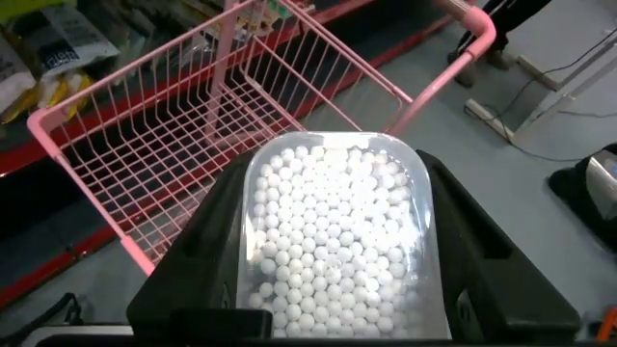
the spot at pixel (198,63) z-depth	82.0 cm
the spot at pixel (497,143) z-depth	168.1 cm
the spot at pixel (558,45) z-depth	228.1 cm
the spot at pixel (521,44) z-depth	221.2 cm
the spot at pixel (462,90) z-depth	179.6 cm
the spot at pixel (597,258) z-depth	150.6 cm
